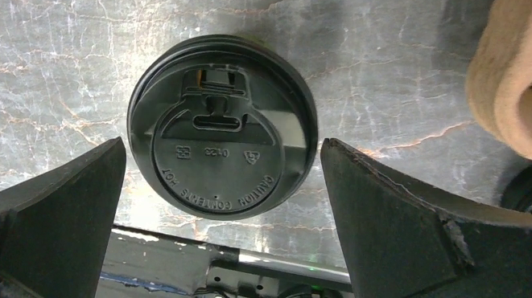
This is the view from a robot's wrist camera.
**Find the left/right offset of the brown pulp cup carrier relative to the tips of the gripper. Report lengths in cm. No need to be exact. Use signs: + is right.**
14

**How far to go forward till I'm level with the brown pulp cup carrier in cm? No need to be exact.**
4

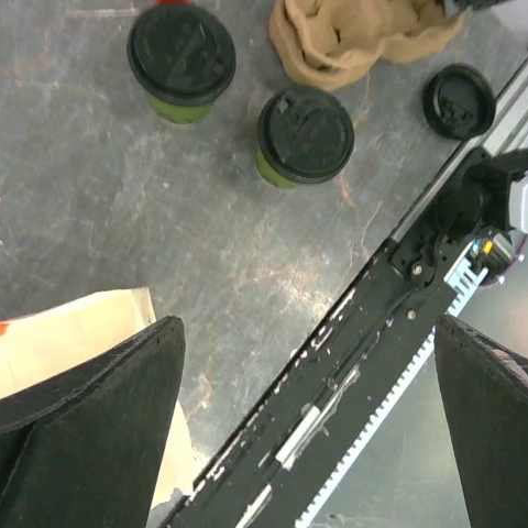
**Find the left/right offset of the black lid at <180, 46> relative to the tips of the gripper. Report lengths in cm. No need to be exact. Use signs: + is right.**
-11

**How far to go forward till I'm level with the black lid at <180, 46> in cm? No need to be exact.**
31

